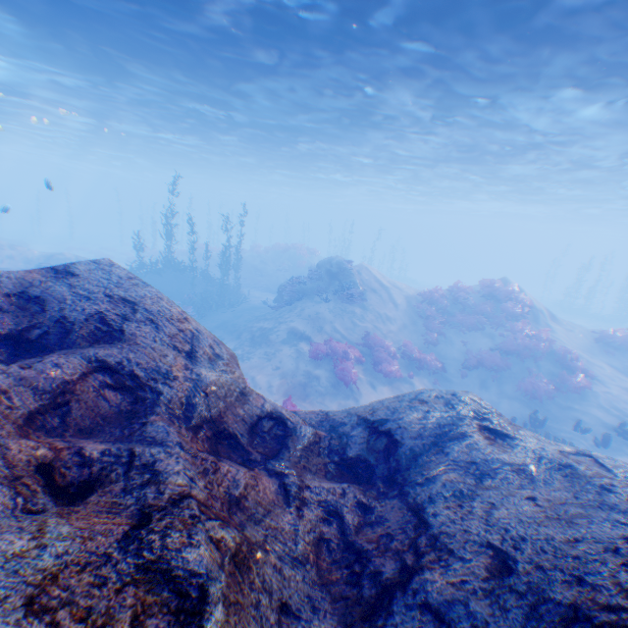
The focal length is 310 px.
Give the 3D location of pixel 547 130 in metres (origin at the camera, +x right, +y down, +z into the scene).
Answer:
(12.27, -9.63, 16.53)

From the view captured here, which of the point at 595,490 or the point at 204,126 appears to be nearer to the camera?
the point at 595,490

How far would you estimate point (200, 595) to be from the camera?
81.0 inches

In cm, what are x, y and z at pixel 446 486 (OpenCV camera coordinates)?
(190, 246, 448)

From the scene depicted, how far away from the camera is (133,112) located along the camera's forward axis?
22000 mm

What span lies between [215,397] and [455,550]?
11.2 feet

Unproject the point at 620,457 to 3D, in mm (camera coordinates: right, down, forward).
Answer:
(11414, 5351, 11688)

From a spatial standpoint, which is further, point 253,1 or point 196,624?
point 253,1

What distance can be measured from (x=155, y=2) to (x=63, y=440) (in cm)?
1351

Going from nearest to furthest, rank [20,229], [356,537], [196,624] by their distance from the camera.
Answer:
[196,624]
[356,537]
[20,229]

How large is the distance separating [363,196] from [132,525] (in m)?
56.8

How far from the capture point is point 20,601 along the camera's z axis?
172 centimetres

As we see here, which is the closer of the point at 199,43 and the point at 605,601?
the point at 605,601

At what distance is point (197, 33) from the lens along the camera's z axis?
37.9ft

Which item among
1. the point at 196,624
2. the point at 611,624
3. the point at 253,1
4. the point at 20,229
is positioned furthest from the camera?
the point at 20,229

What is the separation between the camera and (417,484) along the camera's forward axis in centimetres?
467

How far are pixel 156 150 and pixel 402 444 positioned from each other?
1608 inches

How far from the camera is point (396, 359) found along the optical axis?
16.0 metres

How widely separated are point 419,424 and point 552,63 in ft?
43.8

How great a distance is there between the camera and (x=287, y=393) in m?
12.8

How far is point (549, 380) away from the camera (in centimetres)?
1473

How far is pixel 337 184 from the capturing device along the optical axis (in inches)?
1740

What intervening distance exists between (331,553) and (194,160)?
43387mm
